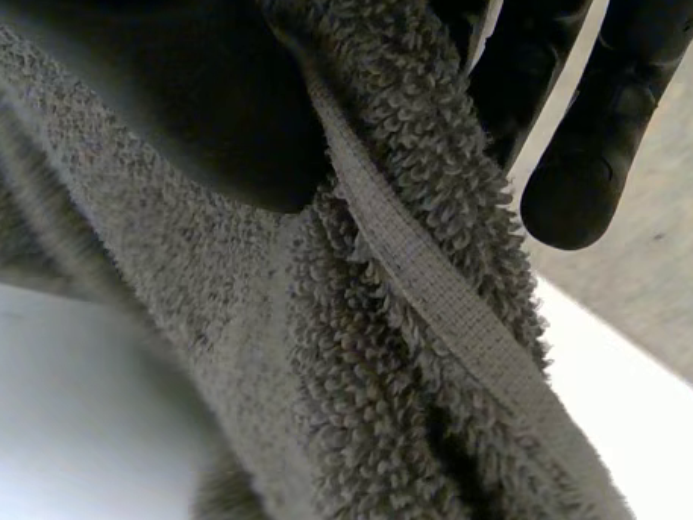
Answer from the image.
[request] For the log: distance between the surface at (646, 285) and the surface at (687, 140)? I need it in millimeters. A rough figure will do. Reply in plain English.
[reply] About 143 mm, straight-line.
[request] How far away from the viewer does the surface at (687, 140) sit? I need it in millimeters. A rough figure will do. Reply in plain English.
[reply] The depth is 543 mm.
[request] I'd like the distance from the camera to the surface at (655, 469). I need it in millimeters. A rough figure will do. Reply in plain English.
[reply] 345 mm, roughly.
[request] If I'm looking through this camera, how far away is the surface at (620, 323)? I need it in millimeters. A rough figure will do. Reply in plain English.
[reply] Depth: 578 mm.
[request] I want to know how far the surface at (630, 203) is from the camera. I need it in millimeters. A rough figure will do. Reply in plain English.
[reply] It's 585 mm away.
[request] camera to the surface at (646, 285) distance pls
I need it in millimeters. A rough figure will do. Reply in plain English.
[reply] Around 561 mm.
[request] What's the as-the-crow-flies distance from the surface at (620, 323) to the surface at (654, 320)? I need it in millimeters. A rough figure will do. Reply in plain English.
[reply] 34 mm or so.
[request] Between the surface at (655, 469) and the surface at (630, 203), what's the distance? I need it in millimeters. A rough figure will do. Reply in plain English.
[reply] roughly 318 mm
